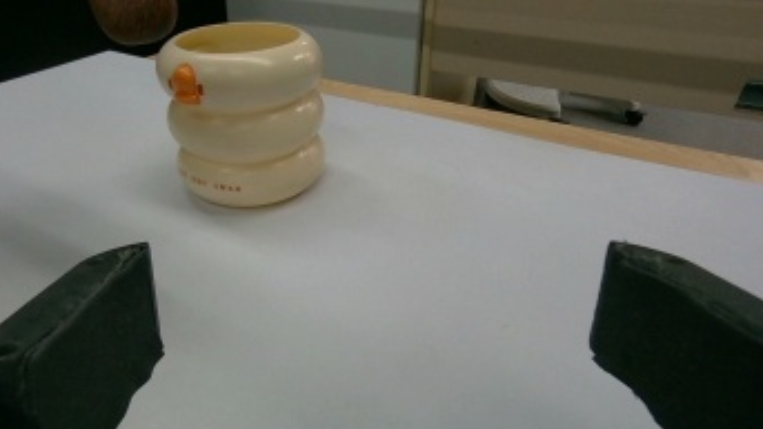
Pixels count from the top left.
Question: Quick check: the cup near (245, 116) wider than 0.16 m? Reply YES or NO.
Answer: NO

